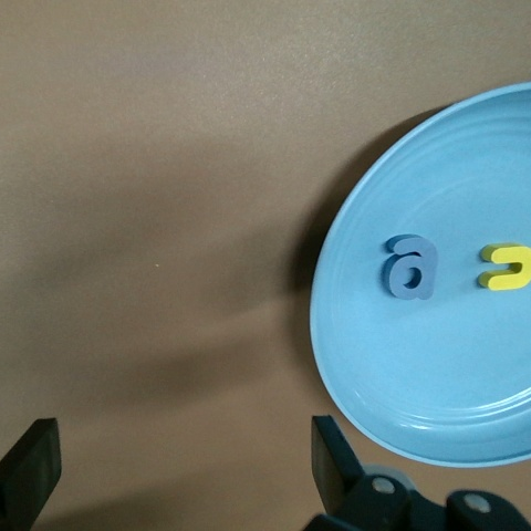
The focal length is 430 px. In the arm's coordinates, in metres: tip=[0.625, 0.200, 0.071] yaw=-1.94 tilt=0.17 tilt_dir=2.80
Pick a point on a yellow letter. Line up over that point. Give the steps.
Yellow letter: at (508, 267)
Where the gripper would land: (193, 338)
Offset right in the image ≈ 0.166 m
Offset up in the image ≈ 0.040 m
Image right, in the arm's axes = (cos(yaw), sin(yaw)) = (cos(-1.94), sin(-1.94)) = (-0.361, -0.933)
Image up, in the arm's axes = (-sin(yaw), cos(yaw)) = (0.933, -0.361)
Move = offset right × image right + offset up × image up = 0.166 × (-0.361, -0.933) + 0.040 × (0.933, -0.361) = (-0.023, -0.169) m
Target = tip + move = (0.625, 0.200) + (-0.023, -0.169) = (0.602, 0.031) m
Length of the move = √((-0.023)² + (-0.169)²) = 0.171 m
Already lined up (within 0.02 m)? 0.171 ≥ 0.02, so no
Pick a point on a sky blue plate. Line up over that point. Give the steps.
Sky blue plate: at (478, 410)
Where the gripper would land: (193, 338)
Offset right in the image ≈ 0.163 m
Offset up in the image ≈ -0.045 m
Image right, in the arm's axes = (cos(yaw), sin(yaw)) = (cos(-1.94), sin(-1.94)) = (-0.361, -0.933)
Image up, in the arm's axes = (-sin(yaw), cos(yaw)) = (0.933, -0.361)
Move = offset right × image right + offset up × image up = 0.163 × (-0.361, -0.933) + (-0.045) × (0.933, -0.361) = (-0.101, -0.136) m
Target = tip + move = (0.625, 0.200) + (-0.101, -0.136) = (0.524, 0.064) m
Length of the move = √((-0.101)² + (-0.136)²) = 0.169 m
Already lined up (within 0.02 m)? 0.169 ≥ 0.02, so no
